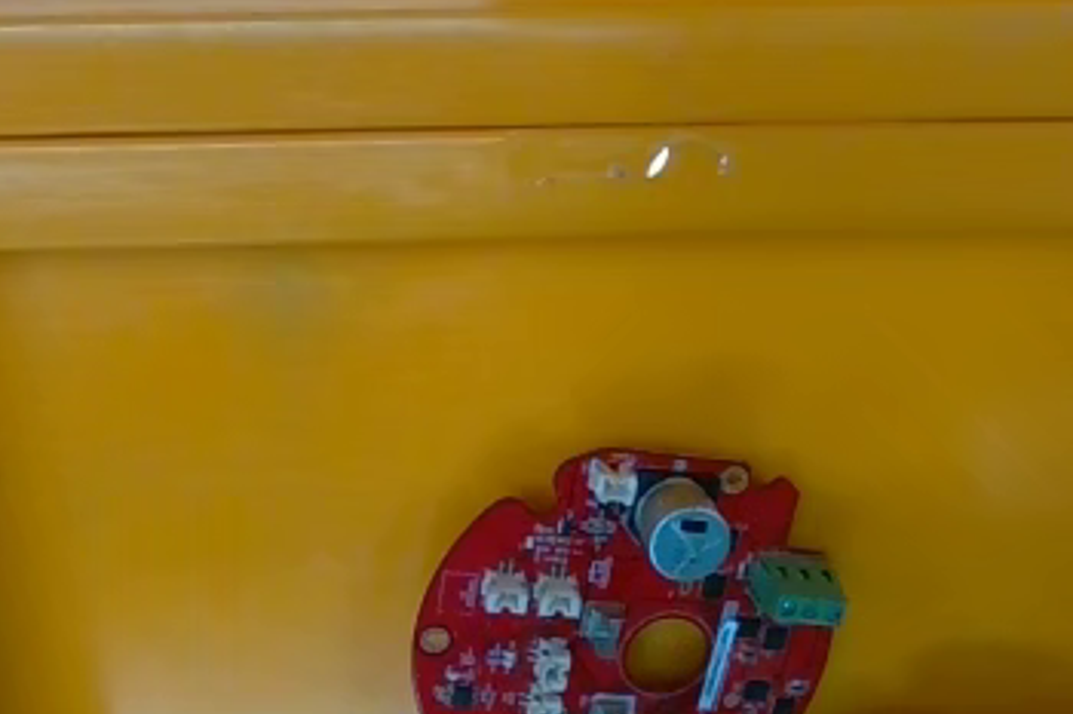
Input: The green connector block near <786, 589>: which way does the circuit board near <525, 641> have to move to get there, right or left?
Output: Right
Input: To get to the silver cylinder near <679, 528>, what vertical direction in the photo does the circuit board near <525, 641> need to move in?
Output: Up
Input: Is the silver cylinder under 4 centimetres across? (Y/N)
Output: Y
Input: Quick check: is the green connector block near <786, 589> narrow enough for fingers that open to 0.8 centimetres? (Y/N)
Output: N
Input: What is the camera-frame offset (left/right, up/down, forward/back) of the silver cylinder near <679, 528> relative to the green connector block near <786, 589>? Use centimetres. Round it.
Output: Left 2 centimetres, then up 1 centimetre, then back 2 centimetres
